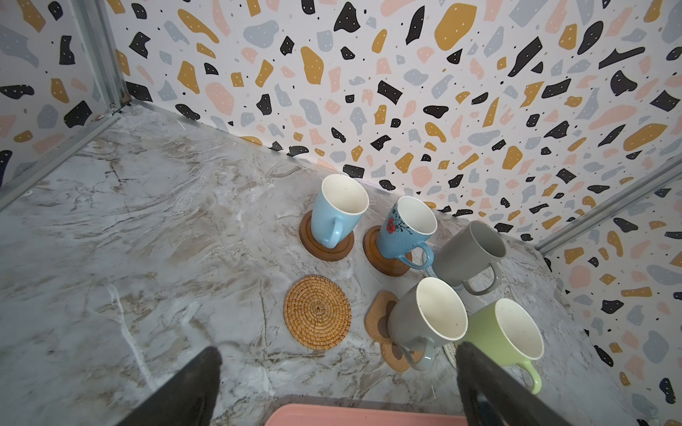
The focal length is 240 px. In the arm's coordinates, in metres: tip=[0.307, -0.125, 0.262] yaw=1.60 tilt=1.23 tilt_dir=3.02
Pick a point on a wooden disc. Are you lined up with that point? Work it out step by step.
Wooden disc: pixel (330, 255)
Where the gripper would land, going straight down: (253, 418)
Error right in the image: about 0.083 m
Error up in the image: about 0.218 m
Image right, in the arm's axes = (cos(yaw), sin(yaw)) = (cos(1.60), sin(1.60)) = (-0.029, 1.000)
Image up, in the arm's axes = (-sin(yaw), cos(yaw)) = (-1.000, -0.029)
Move = error right * image right + error up * image up = 0.083 * (-0.029, 1.000) + 0.218 * (-1.000, -0.029) = (-0.220, 0.077) m
New position = tip + move = (0.307, -0.125) + (-0.220, 0.077) = (0.087, -0.048) m
Distance to move = sqrt((-0.220)^2 + 0.077^2) = 0.233 m
Lined up (within 0.02 m)? 0.233 >= 0.02, so no
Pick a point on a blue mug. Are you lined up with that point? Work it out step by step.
Blue mug: pixel (394, 246)
Where the gripper would land, going straight down: (253, 418)
Error right in the image: about 0.189 m
Error up in the image: about 0.232 m
Image right, in the arm's axes = (cos(yaw), sin(yaw)) = (cos(1.60), sin(1.60)) = (-0.029, 1.000)
Image up, in the arm's axes = (-sin(yaw), cos(yaw)) = (-1.000, -0.029)
Move = error right * image right + error up * image up = 0.189 * (-0.029, 1.000) + 0.232 * (-1.000, -0.029) = (-0.237, 0.182) m
New position = tip + move = (0.307, -0.125) + (-0.237, 0.182) = (0.070, 0.057) m
Distance to move = sqrt((-0.237)^2 + 0.182^2) = 0.299 m
Lined up (within 0.02 m)? 0.299 >= 0.02, so no
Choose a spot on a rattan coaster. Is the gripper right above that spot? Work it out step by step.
Rattan coaster: pixel (316, 302)
Where the gripper would land, going straight down: (253, 418)
Error right in the image: about 0.064 m
Error up in the image: about 0.134 m
Image right, in the arm's axes = (cos(yaw), sin(yaw)) = (cos(1.60), sin(1.60)) = (-0.029, 1.000)
Image up, in the arm's axes = (-sin(yaw), cos(yaw)) = (-1.000, -0.029)
Move = error right * image right + error up * image up = 0.064 * (-0.029, 1.000) + 0.134 * (-1.000, -0.029) = (-0.136, 0.060) m
New position = tip + move = (0.307, -0.125) + (-0.136, 0.060) = (0.171, -0.065) m
Distance to move = sqrt((-0.136)^2 + 0.060^2) = 0.149 m
Lined up (within 0.02 m)? 0.149 >= 0.02, so no
